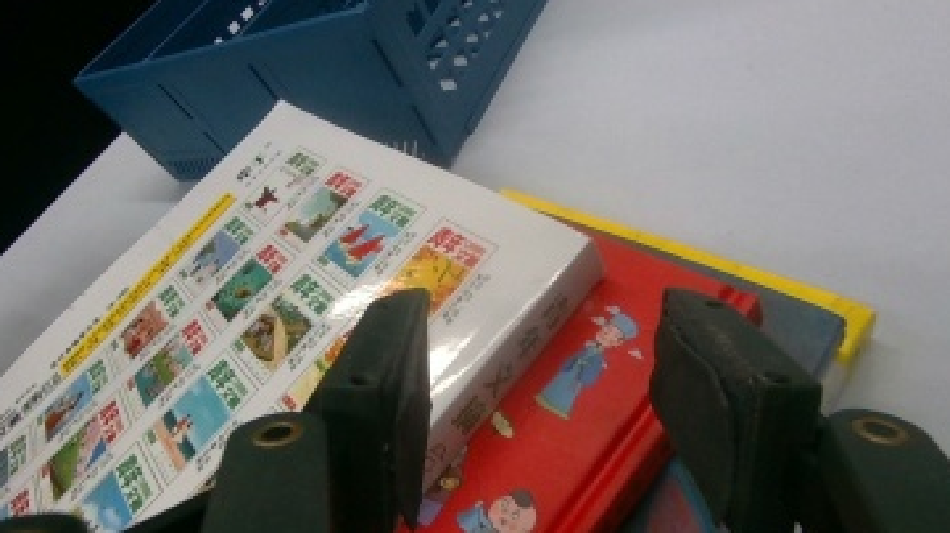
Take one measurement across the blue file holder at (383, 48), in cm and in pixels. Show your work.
Physical size ≈ 26.7 cm
Edges: (77, 79), (502, 79)
Apparent size = 502 - 77 = 425 px
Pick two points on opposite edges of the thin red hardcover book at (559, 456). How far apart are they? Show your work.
Physical size ≈ 4.1 cm
Edges: (493, 412), (634, 506)
Apparent size = √((634 - 493)² + (506 - 412)²) = 169 px
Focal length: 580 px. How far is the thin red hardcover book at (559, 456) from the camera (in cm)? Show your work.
Depth = focal length × physical size / apparent size = 580 × 4.1 / 169 = 14.1 cm
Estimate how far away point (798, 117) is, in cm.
23.1
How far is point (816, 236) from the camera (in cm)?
19.7
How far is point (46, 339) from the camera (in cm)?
24.1
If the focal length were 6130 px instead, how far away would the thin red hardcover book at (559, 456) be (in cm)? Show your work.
Depth = focal length × physical size / apparent size = 6130 × 4.1 / 169 = 148.7 cm
